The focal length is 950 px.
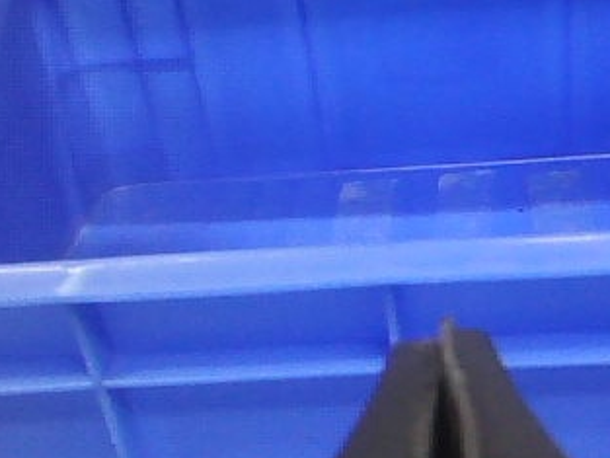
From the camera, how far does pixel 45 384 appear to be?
219mm

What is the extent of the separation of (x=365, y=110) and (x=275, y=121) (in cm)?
5.0

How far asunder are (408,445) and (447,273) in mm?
104

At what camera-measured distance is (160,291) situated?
199mm

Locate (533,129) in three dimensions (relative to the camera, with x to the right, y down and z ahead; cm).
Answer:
(12.4, -5.4, 50.8)

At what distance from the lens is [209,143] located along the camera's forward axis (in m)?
0.542

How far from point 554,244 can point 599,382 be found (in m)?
0.038

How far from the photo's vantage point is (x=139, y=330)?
214 millimetres

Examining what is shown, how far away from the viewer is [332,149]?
20.98 inches

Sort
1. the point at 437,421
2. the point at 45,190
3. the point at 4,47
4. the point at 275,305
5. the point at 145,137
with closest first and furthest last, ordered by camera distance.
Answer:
the point at 437,421, the point at 275,305, the point at 4,47, the point at 45,190, the point at 145,137

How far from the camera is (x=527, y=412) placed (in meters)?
0.093

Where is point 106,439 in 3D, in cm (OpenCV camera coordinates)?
(-4.4, 4.7, 23.1)

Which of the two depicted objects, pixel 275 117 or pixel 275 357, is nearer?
pixel 275 357

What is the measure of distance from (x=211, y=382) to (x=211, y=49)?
319 mm

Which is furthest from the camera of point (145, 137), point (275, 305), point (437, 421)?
point (145, 137)

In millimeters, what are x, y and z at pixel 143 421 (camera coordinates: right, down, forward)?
(-36, 43, 228)

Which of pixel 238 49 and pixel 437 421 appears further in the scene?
pixel 238 49

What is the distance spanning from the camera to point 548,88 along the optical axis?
0.493 m

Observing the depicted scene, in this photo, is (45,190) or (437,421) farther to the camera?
(45,190)

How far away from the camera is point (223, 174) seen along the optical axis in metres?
0.552

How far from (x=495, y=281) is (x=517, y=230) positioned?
281mm

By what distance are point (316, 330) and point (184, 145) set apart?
350 millimetres

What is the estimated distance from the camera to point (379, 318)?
0.205 metres
